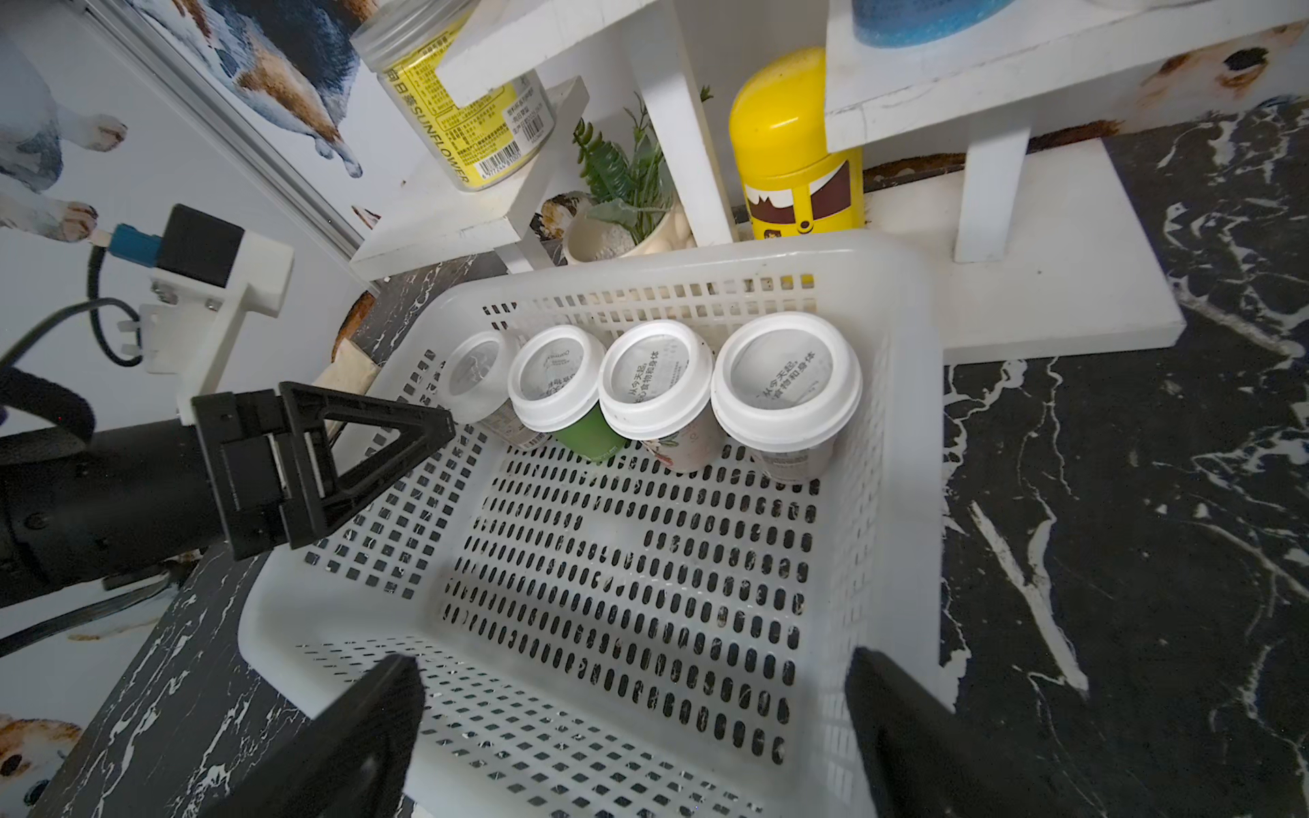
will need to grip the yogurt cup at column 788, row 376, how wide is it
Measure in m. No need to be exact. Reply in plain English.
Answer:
Probably around 0.07 metres.
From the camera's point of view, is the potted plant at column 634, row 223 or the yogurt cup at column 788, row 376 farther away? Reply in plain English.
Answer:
The potted plant is more distant.
